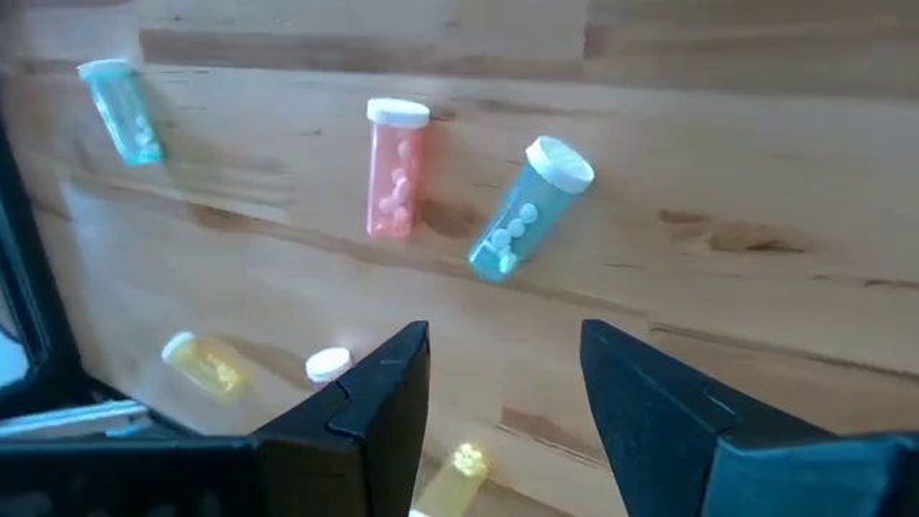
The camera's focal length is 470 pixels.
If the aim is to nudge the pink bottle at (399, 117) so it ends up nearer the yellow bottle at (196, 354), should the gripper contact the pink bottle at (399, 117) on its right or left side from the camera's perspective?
right

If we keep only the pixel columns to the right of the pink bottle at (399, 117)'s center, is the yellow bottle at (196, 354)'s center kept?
no

